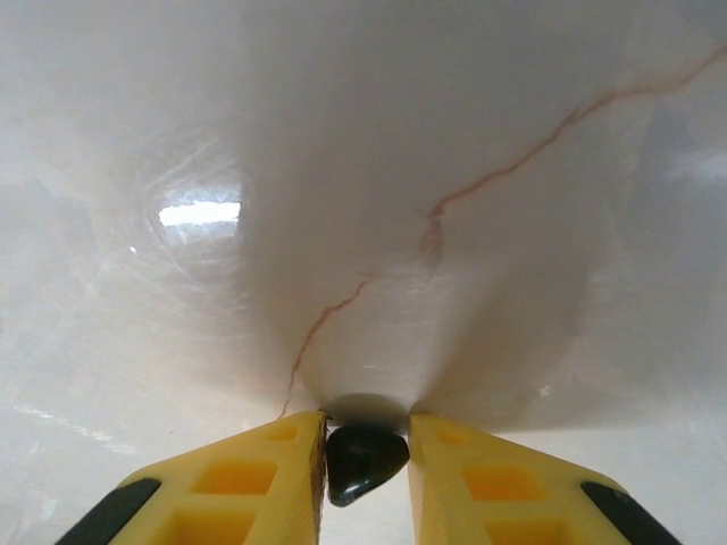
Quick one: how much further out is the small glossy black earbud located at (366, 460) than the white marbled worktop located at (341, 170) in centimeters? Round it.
By about 3 centimetres.
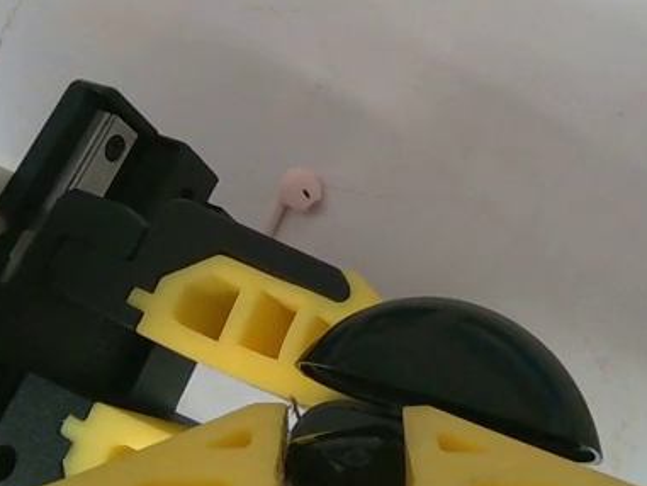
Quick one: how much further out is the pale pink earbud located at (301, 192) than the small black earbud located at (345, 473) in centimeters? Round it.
By about 16 centimetres.
